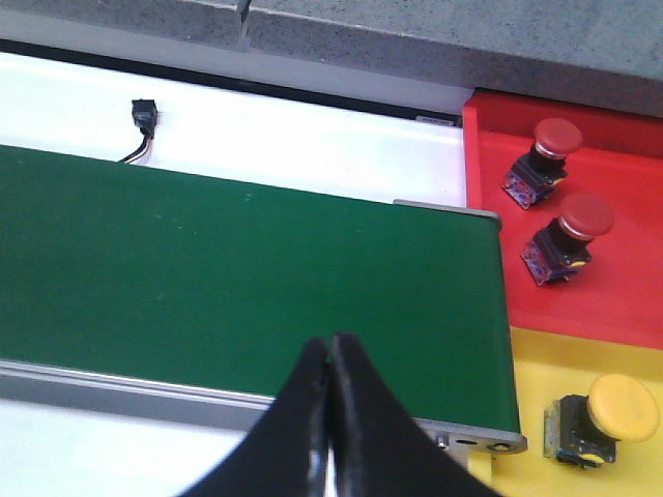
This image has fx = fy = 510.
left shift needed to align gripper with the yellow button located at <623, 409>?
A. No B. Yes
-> A
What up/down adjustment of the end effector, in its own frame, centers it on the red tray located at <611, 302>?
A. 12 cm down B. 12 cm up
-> A
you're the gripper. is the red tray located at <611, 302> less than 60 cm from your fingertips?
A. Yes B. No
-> A
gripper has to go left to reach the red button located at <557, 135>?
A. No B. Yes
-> A
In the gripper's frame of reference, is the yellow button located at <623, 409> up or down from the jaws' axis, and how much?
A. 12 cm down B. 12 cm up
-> A
